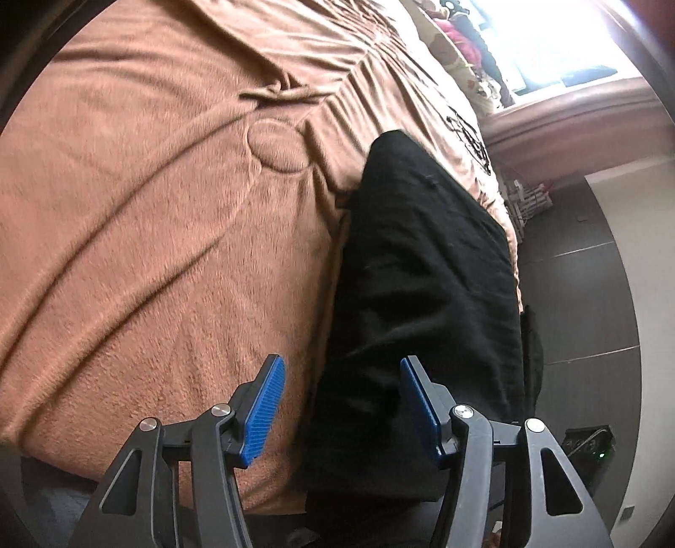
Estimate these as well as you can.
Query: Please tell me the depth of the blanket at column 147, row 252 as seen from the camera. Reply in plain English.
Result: The distance between the lens and the blanket at column 147, row 252 is 0.093 m.
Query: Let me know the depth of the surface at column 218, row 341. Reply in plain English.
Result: The distance from the camera to the surface at column 218, row 341 is 0.122 m.
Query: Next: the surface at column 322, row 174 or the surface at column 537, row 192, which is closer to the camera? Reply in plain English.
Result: The surface at column 322, row 174 and the surface at column 537, row 192 differ in depth, and the closer of them is the surface at column 322, row 174.
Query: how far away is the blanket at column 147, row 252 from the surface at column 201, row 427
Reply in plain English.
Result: The estimated distance from the blanket at column 147, row 252 to the surface at column 201, row 427 is 0.080 m.
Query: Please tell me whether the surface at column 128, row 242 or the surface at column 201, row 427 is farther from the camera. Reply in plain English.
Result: Comparing how far the surface at column 128, row 242 and the surface at column 201, row 427 are from the camera, the farther is the surface at column 128, row 242.
